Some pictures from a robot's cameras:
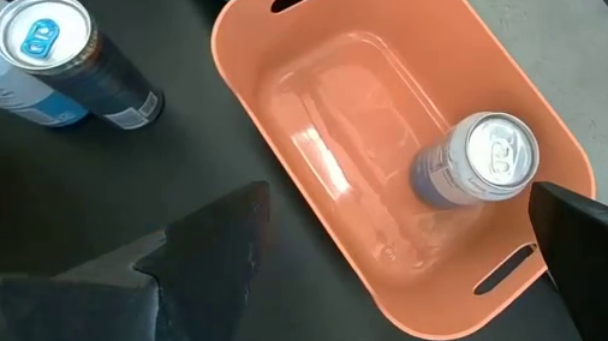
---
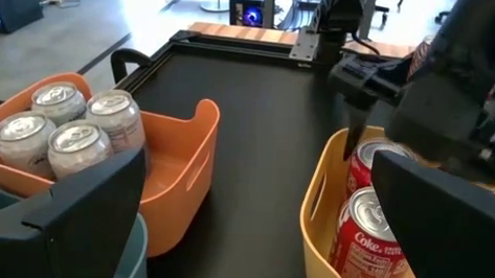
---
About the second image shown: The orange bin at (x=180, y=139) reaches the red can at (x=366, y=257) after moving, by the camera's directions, 18.1 centimetres right, 7.3 centimetres down and 23.3 centimetres back.
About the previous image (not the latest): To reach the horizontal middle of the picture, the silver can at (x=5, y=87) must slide right.
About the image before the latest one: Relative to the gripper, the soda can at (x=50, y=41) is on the left.
